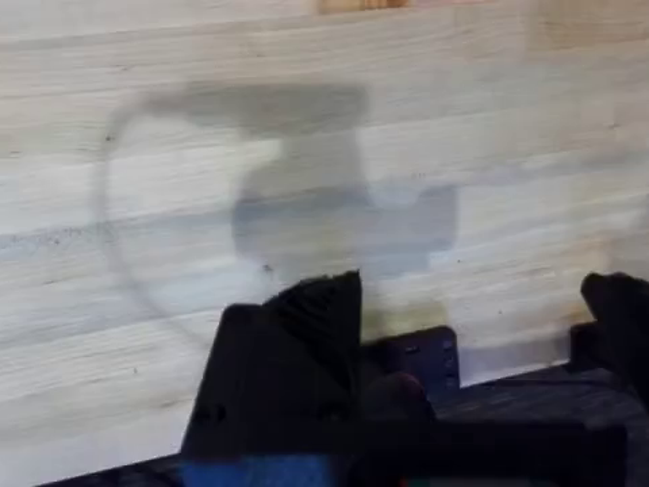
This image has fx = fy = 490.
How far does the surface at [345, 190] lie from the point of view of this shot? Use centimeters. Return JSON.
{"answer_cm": 43.2}
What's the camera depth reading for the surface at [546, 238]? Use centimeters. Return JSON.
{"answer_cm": 46.8}
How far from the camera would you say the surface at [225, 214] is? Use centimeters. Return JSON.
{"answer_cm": 42.4}
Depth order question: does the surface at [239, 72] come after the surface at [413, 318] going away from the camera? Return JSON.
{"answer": false}
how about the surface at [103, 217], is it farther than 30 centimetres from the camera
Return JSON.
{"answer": true}
